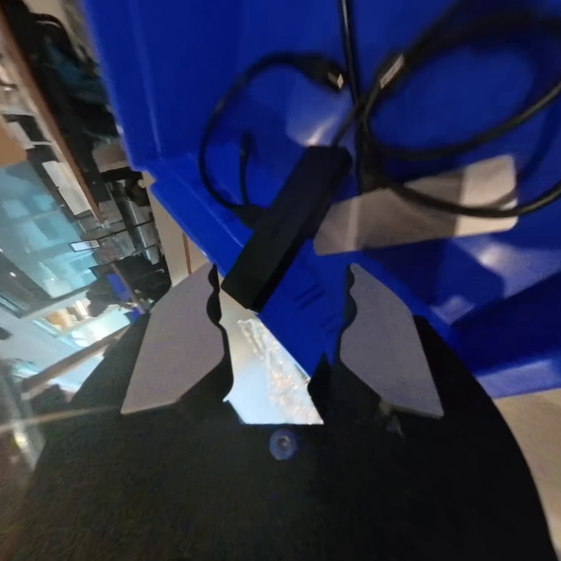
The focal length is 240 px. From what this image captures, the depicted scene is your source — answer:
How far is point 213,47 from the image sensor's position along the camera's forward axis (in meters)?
0.18

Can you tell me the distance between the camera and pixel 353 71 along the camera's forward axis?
130 millimetres

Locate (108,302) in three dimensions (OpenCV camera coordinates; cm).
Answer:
(-218.9, 28.1, 299.6)

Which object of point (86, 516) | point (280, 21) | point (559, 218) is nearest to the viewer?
point (86, 516)

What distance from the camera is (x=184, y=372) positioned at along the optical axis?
0.224ft

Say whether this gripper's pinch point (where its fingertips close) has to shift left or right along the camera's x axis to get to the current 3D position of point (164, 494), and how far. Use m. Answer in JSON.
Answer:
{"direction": "left", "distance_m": 0.021}

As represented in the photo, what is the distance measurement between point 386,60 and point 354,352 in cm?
14.7

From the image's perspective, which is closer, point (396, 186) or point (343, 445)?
point (343, 445)

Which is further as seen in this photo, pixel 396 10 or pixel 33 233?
pixel 33 233

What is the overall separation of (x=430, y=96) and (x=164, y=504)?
0.18 meters

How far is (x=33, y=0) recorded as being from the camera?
2159 mm

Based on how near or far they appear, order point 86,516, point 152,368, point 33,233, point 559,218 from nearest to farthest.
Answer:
point 86,516, point 152,368, point 559,218, point 33,233

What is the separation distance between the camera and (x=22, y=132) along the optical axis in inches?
49.46

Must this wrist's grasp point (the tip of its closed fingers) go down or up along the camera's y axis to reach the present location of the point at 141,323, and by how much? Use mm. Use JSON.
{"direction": "down", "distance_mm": 25}

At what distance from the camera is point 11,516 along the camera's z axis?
2.81m

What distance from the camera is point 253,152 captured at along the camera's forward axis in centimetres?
22.1

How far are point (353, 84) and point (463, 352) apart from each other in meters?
0.17

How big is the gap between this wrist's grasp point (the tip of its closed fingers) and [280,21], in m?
0.16

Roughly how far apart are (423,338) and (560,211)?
9.3cm

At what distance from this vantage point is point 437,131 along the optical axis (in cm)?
12.0

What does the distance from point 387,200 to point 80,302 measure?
617.9 cm

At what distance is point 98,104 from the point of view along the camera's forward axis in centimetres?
145.4

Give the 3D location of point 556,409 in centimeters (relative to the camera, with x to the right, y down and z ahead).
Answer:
(16.5, 7.7, 14.0)

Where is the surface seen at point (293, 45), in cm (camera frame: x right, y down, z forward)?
(0.9, -15.2, 15.2)

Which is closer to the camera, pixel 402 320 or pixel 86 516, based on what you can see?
pixel 86 516

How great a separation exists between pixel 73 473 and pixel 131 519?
1.9 centimetres

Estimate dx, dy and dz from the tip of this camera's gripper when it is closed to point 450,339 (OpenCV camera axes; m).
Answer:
(0.114, 0.049, 0.014)
